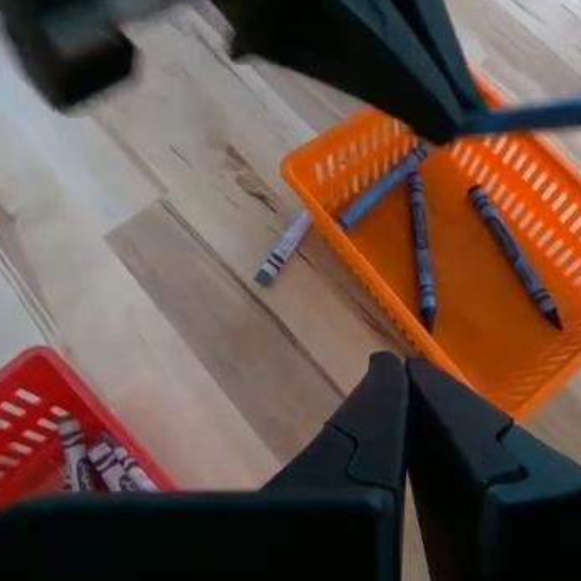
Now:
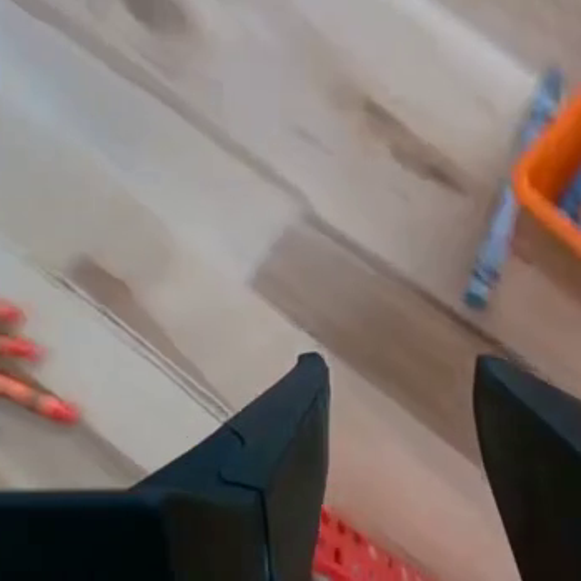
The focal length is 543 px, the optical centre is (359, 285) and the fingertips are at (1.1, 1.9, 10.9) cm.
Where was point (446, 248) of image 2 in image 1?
[253, 242]
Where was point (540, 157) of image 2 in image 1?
[303, 157]
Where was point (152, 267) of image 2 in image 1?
[38, 212]
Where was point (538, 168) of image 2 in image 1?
[302, 166]
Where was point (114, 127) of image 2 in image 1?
[49, 117]
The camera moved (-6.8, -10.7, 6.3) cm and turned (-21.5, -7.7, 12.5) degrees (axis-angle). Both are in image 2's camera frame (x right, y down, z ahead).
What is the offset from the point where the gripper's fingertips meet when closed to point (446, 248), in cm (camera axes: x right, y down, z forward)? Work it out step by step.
Same point in image 1: (253, 242)
Lens distortion: small
Without the rotation = (253, 242) rotated by (21.5, 7.7, -12.5) degrees = (290, 44)
Shift in y = 44 − 248 = -204 px
Pixels from centre = 44 − 285 = -241 px
Depth = (focal length × move down − pixels from centre × move ahead) / shift = (543 × (-10.7) − (-241) × 6.3) / (-204) = (-5810.1 − (-1518.3)) / (-204) = -4291.8 / (-204) = 21.0 cm
Right of the camera = (x − centre x) × depth / focal length = (446 − 359) × 21.0 / 543 = 3.4 cm
Down from the camera = (y − centre y) × depth / focal length = (248 − 285) × 21.0 / 543 = -1.4 cm
From the fingertips = (right, down, depth) − fingertips = (3.4, -1.4, 21.0) − (1.1, 1.9, 10.9) = (2.3, -3.3, 10.1) cm
Would the fingertips close on that exact spot? no
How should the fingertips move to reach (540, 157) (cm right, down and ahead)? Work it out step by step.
Same point in image 1: (303, 157)
Lens distortion: small
Without the rotation = (303, 157) rotated by (21.5, 7.7, -12.5) degrees = (317, -77)
Shift in y = -77 − 157 = -234 px
Pixels from centre = -77 − 285 = -362 px
Depth = (focal length × move down − pixels from centre × move ahead) / shift = (543 × (-10.7) − (-362) × 6.3) / (-234) = (-5810.1 − (-2280.6)) / (-234) = -3529.5 / (-234) = 15.1 cm
Right of the camera = (x − centre x) × depth / focal length = (540 − 359) × 15.1 / 543 = 5.0 cm
Down from the camera = (y − centre y) × depth / focal length = (157 − 285) × 15.1 / 543 = -3.6 cm
From the fingertips = (right, down, depth) − fingertips = (5.0, -3.6, 15.1) − (1.1, 1.9, 10.9) = (3.9, -5.5, 4.2) cm
Would the fingertips close on that exact spot? no
